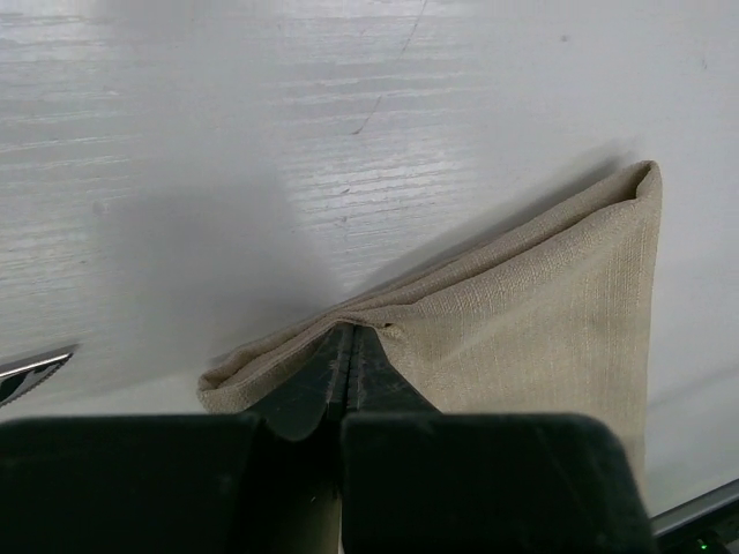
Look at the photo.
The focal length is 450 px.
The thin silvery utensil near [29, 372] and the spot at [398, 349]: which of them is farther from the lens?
The spot at [398, 349]
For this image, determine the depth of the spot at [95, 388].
13.4 centimeters
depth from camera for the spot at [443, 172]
13.9 centimeters
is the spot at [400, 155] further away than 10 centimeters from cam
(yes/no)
Yes
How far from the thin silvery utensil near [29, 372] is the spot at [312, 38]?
11.7 centimeters
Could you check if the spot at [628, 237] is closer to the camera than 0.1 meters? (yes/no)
No
